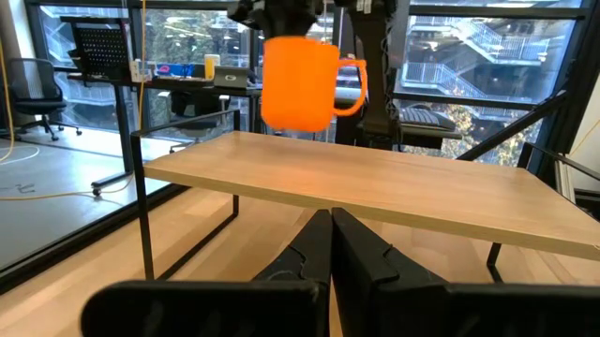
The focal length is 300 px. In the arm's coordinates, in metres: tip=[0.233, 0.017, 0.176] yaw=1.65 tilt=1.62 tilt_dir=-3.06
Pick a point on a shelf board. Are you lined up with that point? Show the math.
Shelf board: pixel (394, 191)
Going straight down, the gripper lands: below the picture
Gap right in the picture ≈ 0.076 m
Gap up in the picture ≈ 0.160 m
Picture right, in the arm's axes = (cos(yaw), sin(yaw)) = (cos(1.65), sin(1.65)) = (-0.079, 0.997)
Picture up, in the arm's axes = (-sin(yaw), cos(yaw)) = (-0.997, -0.079)
Move = gap right × picture right + gap up × picture up = 0.076 × (-0.079, 0.997) + 0.160 × (-0.997, -0.079) = (-0.166, 0.063) m
Goal = tip + move = (0.233, 0.017) + (-0.166, 0.063) = (0.067, 0.080) m
Distance to move = √((-0.166)² + 0.063²) = 0.178 m
Lined up (within 0.02 m)? 0.178 ≥ 0.02, so no
